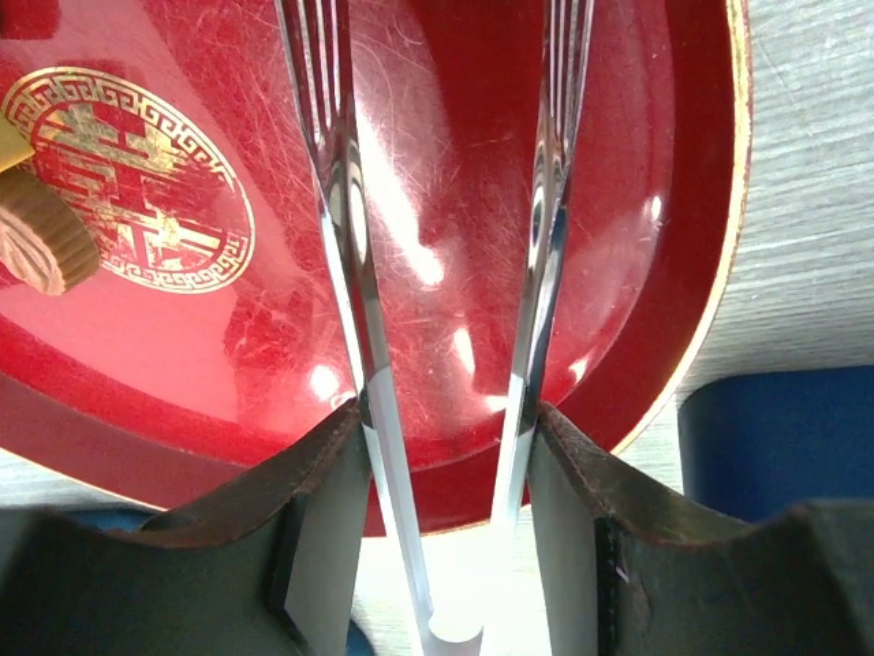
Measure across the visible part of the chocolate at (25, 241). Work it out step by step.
Physical size ≈ 2.4 cm
Opposite edges: (3, 262), (66, 205)
Size in the image = √((66 − 3)² + (262 − 205)²) = 85 px
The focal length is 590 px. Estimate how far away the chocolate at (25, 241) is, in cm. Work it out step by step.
Depth = focal length × physical size / size in the image = 590 × 2.4 / 85 = 16.7 cm
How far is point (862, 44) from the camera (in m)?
0.11
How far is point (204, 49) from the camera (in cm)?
12.9
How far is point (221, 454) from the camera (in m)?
0.26
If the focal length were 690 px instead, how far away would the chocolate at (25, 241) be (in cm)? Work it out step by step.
Depth = focal length × physical size / size in the image = 690 × 2.4 / 85 = 19.5 cm
